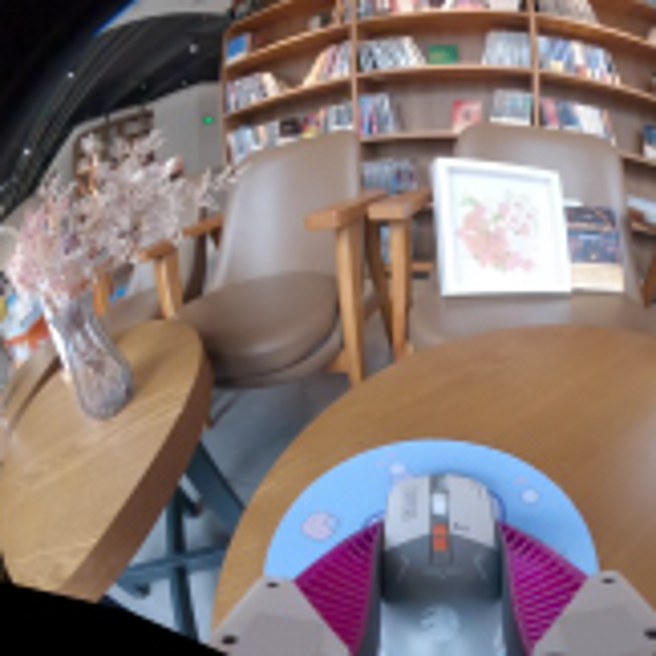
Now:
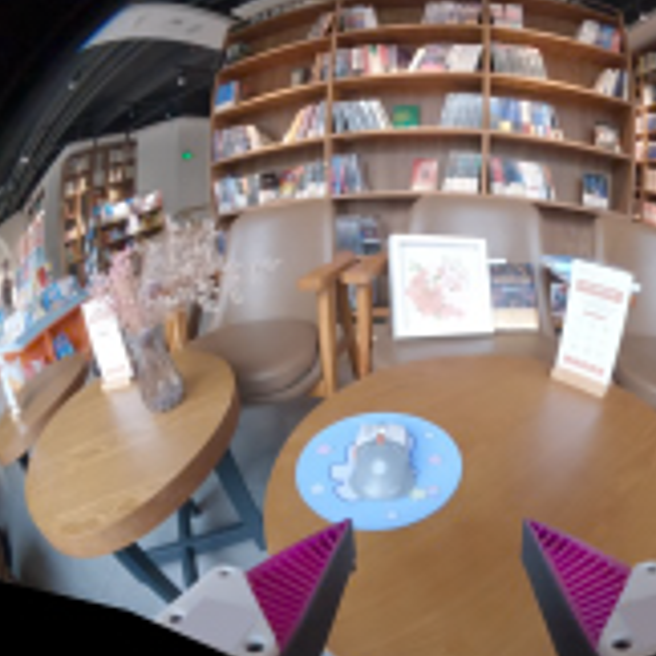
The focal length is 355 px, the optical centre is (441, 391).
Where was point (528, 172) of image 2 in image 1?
[585, 116]
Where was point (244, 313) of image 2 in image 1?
[251, 268]
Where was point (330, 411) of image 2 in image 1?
[342, 429]
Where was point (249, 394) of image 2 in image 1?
[244, 374]
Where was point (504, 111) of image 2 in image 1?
[554, 51]
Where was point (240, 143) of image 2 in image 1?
[256, 92]
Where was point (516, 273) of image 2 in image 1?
[594, 218]
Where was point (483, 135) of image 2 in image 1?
[533, 74]
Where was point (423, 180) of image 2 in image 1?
[465, 121]
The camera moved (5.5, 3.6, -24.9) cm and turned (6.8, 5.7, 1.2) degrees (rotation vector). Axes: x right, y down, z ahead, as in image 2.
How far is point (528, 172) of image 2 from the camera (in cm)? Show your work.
Same point in image 1: (585, 116)
Lens distortion: too large to triangulate
Estimated depth ≈ 162.6 cm
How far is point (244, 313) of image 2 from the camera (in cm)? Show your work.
Same point in image 1: (251, 268)
Lens distortion: too large to triangulate
Estimated depth ≈ 111.4 cm
